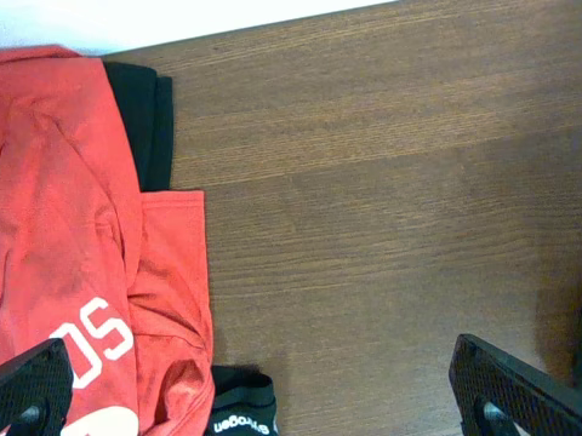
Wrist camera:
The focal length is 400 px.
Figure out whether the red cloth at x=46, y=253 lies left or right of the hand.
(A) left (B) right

(A) left

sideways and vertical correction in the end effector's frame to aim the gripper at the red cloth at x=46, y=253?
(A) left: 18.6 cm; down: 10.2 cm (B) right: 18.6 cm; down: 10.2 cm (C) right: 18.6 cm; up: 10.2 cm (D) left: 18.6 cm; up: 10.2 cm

(A) left: 18.6 cm; down: 10.2 cm

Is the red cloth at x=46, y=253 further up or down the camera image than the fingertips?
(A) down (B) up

(B) up

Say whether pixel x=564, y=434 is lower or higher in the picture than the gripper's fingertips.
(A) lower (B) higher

(A) lower

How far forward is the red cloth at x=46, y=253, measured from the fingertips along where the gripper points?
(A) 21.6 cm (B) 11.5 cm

(A) 21.6 cm

